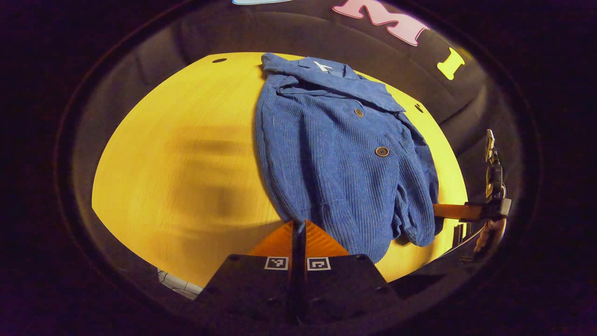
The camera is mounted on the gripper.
the point at (262,104) or the point at (237,73) nearer to camera
Reply in plain English. -> Looking at the point at (262,104) and the point at (237,73), what sits nearer the lens is the point at (262,104).
For the point at (224,150) and the point at (296,72), which is farther from the camera? Reply in plain English. -> Comparing the point at (296,72) and the point at (224,150), the more distant object is the point at (296,72).
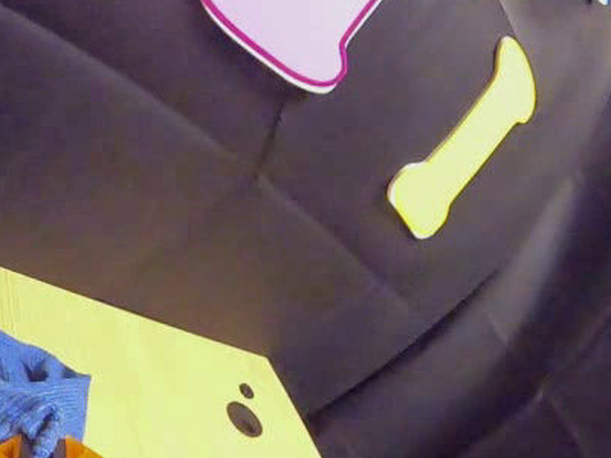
the point at (132,182) or the point at (362,290) nearer to camera
Reply in plain English. -> Looking at the point at (132,182) and the point at (362,290), what sits nearer the lens is the point at (132,182).
For the point at (54,107) and the point at (173,167), which is farther from the camera? Reply in plain English. -> Comparing the point at (173,167) and the point at (54,107), the more distant object is the point at (173,167).
